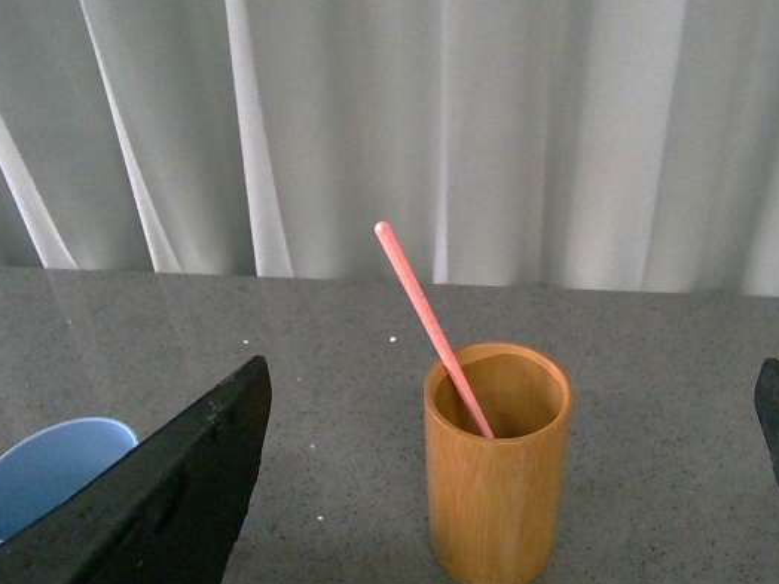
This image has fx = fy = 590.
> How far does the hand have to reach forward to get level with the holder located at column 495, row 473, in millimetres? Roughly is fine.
126
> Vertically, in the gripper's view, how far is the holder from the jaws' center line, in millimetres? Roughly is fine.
down by 183
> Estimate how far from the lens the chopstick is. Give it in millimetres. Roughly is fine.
333
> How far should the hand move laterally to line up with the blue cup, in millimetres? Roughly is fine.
left by 241
